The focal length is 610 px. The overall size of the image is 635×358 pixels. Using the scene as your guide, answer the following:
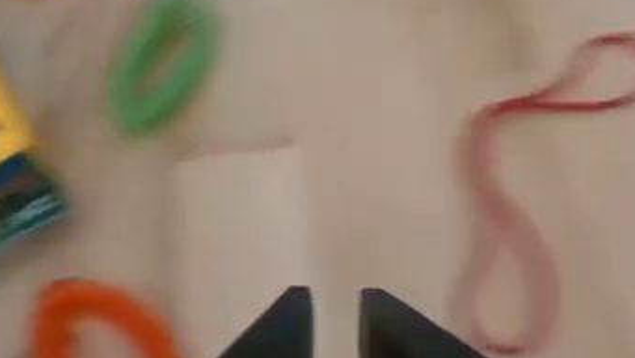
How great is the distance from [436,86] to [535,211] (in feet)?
0.186

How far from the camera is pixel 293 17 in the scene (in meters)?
0.238

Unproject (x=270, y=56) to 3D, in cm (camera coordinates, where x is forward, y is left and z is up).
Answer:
(23.0, 1.8, 4.6)

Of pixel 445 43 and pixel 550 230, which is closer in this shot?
pixel 550 230

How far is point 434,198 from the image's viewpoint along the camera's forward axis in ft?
0.670

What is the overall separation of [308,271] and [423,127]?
0.066 m

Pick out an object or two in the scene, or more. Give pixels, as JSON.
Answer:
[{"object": "orange band", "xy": [97, 357]}, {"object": "green band", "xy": [161, 55]}]

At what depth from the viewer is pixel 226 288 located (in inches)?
7.50

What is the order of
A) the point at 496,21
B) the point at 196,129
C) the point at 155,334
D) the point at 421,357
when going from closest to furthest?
the point at 421,357 < the point at 155,334 < the point at 196,129 < the point at 496,21

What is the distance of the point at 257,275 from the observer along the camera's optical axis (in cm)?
19.3

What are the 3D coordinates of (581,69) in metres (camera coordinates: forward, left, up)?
(0.227, -0.096, 0.039)

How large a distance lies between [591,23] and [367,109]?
0.093m

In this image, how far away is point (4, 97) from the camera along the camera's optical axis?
19.2 cm

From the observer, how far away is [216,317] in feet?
0.611

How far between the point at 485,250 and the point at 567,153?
0.155 ft

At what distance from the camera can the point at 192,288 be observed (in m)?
0.191

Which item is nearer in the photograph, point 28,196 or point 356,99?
point 28,196

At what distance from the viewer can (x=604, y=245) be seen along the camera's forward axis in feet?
0.645
